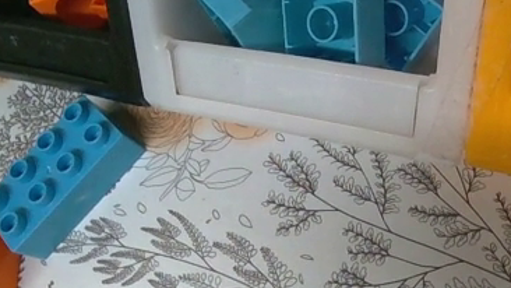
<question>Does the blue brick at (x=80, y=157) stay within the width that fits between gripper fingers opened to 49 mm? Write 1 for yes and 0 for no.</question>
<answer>1</answer>
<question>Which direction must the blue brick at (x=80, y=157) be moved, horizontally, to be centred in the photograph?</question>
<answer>right</answer>
